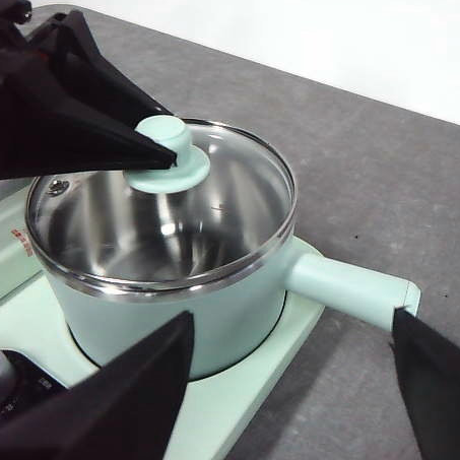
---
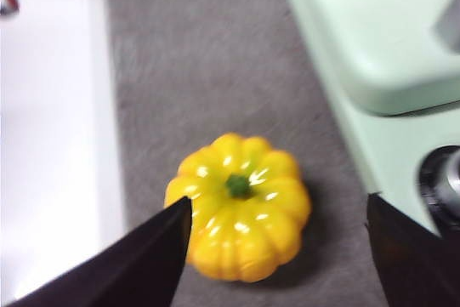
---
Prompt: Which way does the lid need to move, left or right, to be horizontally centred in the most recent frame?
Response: Left.

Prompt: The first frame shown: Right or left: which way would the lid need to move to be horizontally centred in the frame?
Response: Right.

